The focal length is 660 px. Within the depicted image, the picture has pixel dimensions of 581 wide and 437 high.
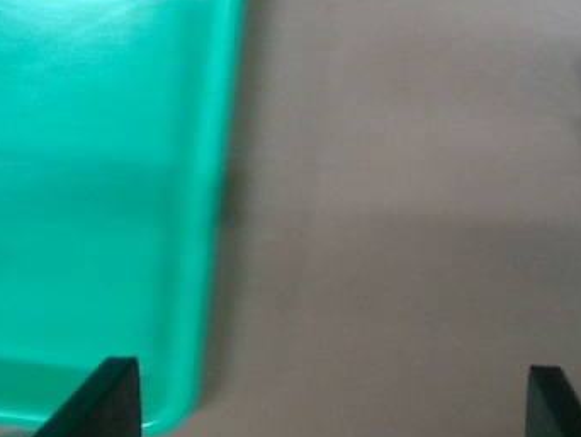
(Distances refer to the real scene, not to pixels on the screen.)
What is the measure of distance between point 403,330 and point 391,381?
1.20 inches

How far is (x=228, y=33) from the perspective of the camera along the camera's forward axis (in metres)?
0.276

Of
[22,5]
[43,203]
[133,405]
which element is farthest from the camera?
[43,203]

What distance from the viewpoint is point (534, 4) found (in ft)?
0.945

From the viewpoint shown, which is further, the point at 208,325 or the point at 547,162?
the point at 208,325

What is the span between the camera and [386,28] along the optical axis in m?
0.296

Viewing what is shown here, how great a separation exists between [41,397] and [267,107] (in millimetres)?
181

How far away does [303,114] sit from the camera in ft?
1.023

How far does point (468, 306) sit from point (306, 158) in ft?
0.377

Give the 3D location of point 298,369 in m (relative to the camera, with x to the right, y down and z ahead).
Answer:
(0.005, 0.079, 0.357)

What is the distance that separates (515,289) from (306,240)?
11.2 cm

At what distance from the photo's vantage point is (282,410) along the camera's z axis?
36.5 cm

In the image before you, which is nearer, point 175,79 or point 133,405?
point 133,405

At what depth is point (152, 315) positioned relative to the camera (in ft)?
1.147

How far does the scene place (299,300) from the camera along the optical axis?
1.127ft

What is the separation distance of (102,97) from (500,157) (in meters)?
0.191

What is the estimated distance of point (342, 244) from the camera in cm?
33.2

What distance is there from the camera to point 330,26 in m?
0.297

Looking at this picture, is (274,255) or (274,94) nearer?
(274,94)

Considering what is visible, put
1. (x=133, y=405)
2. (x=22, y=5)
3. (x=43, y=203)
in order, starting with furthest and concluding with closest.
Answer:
(x=43, y=203), (x=22, y=5), (x=133, y=405)

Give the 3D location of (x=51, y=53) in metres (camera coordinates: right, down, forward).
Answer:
(-0.108, -0.075, 0.308)

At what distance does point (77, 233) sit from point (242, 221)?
80 millimetres

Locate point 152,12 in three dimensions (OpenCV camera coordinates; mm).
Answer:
(-62, -93, 299)
